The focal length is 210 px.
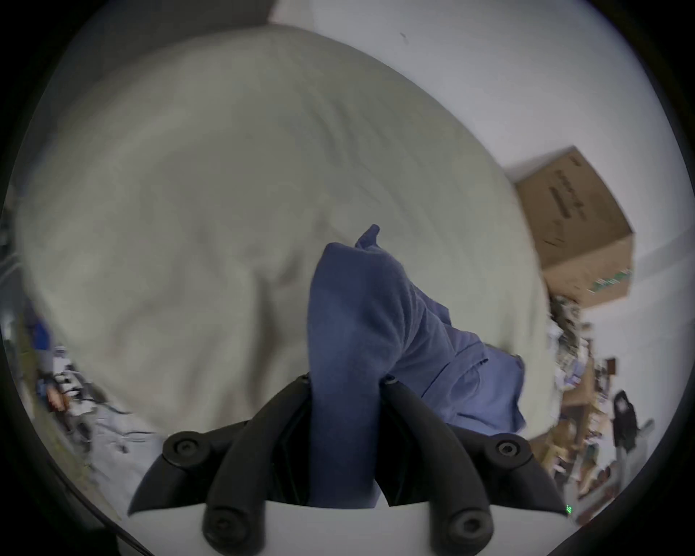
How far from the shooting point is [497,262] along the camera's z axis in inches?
13.54

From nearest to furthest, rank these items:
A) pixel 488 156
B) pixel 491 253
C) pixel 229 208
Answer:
pixel 229 208
pixel 491 253
pixel 488 156

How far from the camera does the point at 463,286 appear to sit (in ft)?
0.85

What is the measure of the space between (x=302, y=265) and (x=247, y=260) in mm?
44

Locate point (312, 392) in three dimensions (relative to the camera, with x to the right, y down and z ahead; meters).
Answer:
(-0.015, 0.049, 0.079)

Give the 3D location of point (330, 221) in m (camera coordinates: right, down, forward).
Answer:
(-0.016, -0.053, 0.185)

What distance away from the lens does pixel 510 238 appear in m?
0.44

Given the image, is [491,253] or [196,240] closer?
[196,240]

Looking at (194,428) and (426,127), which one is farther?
(426,127)

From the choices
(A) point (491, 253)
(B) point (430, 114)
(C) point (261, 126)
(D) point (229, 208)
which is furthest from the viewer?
(B) point (430, 114)

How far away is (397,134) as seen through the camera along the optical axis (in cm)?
29.8

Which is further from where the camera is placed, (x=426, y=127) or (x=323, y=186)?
(x=426, y=127)

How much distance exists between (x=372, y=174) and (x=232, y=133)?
170mm

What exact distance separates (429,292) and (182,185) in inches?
10.63

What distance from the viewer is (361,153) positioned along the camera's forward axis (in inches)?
9.19

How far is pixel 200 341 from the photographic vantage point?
4.36 inches

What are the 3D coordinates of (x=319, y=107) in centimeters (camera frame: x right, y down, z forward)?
(-4.1, -24.6, 22.7)

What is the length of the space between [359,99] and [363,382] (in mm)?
430

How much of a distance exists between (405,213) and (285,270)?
0.537 feet

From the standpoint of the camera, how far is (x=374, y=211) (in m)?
0.21

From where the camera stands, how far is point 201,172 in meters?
0.14

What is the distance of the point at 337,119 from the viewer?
0.23 m

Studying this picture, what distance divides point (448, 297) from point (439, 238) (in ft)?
0.27
